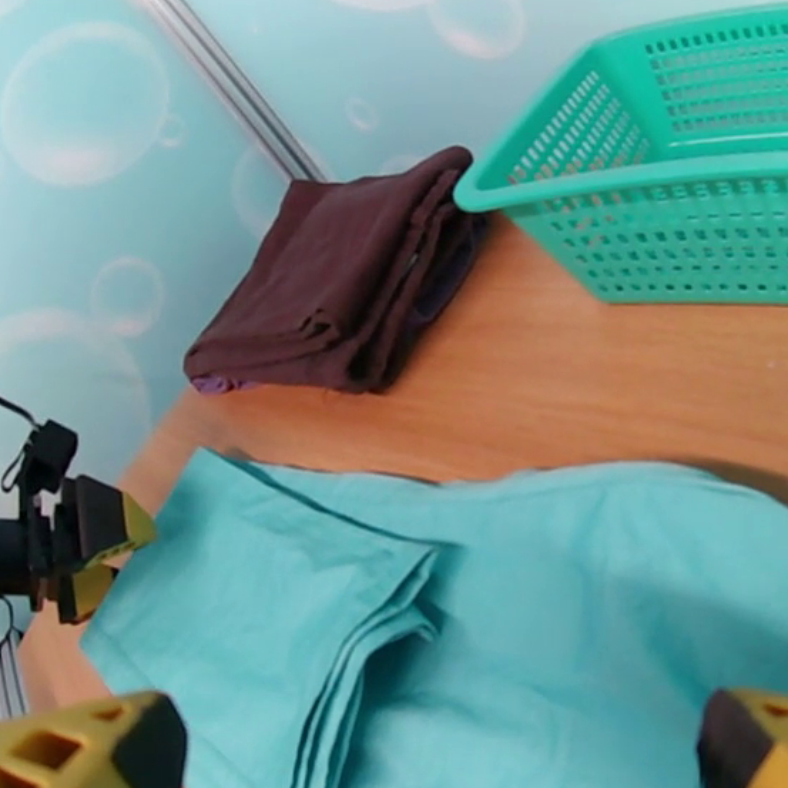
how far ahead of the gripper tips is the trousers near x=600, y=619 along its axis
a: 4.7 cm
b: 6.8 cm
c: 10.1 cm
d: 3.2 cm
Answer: c
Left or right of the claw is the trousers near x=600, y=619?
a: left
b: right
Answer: b
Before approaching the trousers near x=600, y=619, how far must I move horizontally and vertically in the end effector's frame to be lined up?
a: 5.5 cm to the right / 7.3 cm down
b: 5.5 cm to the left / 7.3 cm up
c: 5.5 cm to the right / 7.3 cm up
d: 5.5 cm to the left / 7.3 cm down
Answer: a
